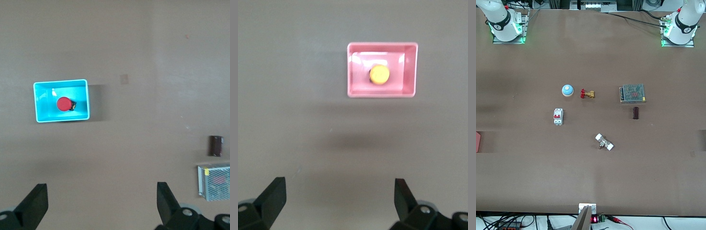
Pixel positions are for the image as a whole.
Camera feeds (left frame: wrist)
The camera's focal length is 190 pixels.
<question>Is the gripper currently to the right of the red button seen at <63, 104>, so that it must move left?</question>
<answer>yes</answer>
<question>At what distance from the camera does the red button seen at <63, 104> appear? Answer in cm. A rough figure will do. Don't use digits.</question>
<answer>fifty centimetres</answer>
